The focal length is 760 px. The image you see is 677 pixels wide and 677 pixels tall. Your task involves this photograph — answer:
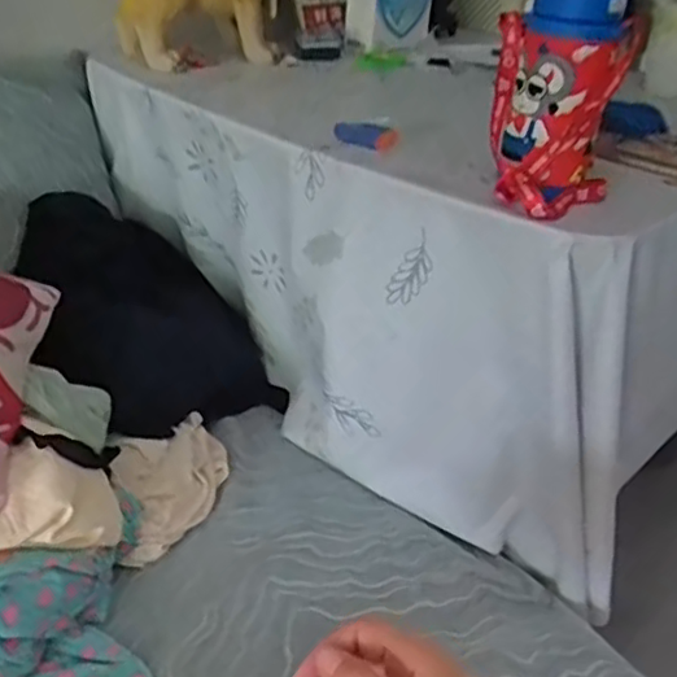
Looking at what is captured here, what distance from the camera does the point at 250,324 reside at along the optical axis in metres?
0.956

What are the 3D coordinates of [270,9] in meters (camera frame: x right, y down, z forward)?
(-0.090, -0.436, 1.025)

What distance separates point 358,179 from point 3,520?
407mm

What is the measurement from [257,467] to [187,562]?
0.473 ft

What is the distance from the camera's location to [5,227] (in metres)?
0.898

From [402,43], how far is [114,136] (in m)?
0.452

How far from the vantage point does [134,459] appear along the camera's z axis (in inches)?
28.56

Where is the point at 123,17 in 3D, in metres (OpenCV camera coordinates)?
(-0.266, -0.397, 0.955)

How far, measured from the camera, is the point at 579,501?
0.713 meters

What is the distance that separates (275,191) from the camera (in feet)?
2.520

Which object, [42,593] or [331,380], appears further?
[331,380]

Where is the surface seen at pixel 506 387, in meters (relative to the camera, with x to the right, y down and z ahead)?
(0.152, 0.044, 0.688)

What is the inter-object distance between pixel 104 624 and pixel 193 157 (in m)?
0.506

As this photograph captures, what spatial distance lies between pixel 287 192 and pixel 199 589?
384 mm

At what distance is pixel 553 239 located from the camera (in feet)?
1.889

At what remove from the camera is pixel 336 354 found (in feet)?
2.486

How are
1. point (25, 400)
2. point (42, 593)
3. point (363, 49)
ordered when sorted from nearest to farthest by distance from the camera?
1. point (42, 593)
2. point (25, 400)
3. point (363, 49)

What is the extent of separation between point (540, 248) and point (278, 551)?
1.219 feet

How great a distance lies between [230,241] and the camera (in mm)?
927

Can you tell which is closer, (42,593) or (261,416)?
(42,593)

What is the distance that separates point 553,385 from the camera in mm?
659

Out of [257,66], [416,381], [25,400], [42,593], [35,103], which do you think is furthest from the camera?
[257,66]
